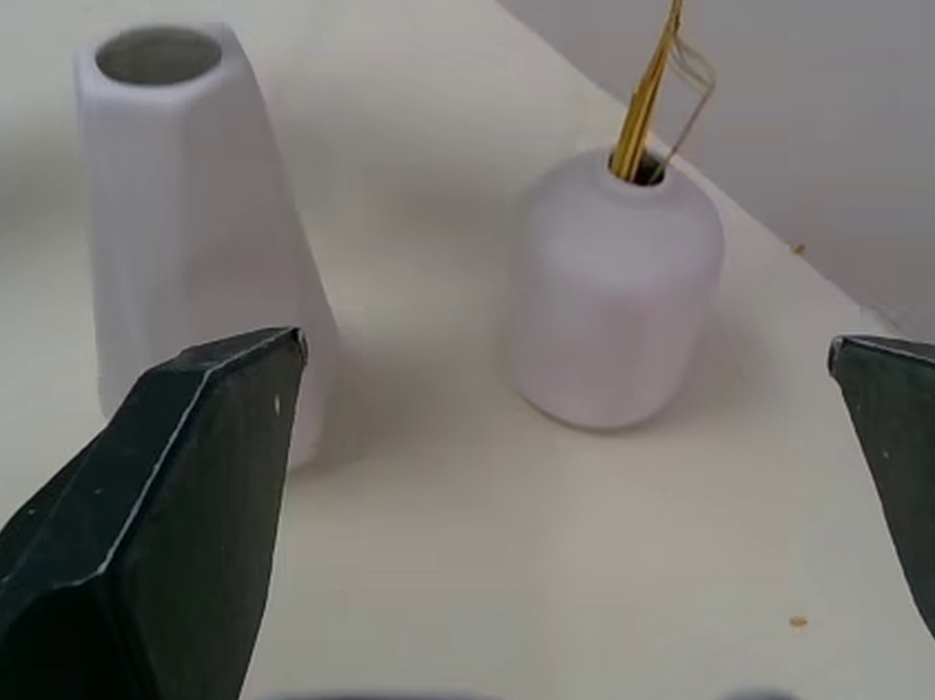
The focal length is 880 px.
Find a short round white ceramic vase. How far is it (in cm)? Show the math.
Location: (617, 269)
Endpoints: (513, 268), (706, 317)
Size in the image = sqrt((706 - 513)^2 + (317 - 268)^2) = 199 px
True size: about 6.6 cm
Depth = focal length * true size / size in the image = 880 * 6.6 / 199 = 29.2 cm
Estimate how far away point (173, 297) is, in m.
0.231
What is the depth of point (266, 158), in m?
0.231
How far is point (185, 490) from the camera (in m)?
0.068
